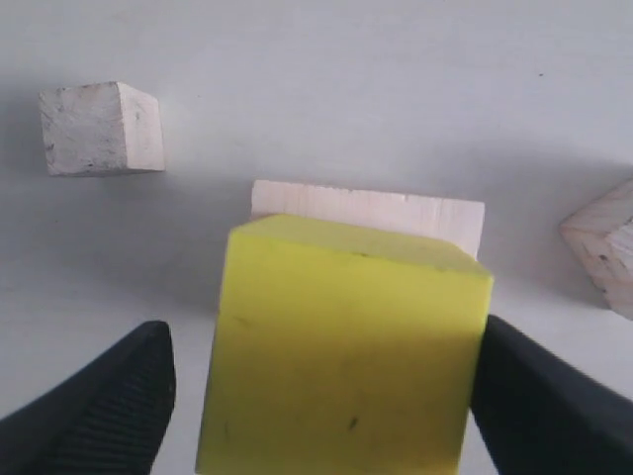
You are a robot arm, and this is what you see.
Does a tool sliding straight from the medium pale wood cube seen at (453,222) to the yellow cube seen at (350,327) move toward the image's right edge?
no

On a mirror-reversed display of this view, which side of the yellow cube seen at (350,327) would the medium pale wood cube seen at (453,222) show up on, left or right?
left

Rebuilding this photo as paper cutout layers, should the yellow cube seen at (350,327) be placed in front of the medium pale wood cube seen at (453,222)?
yes

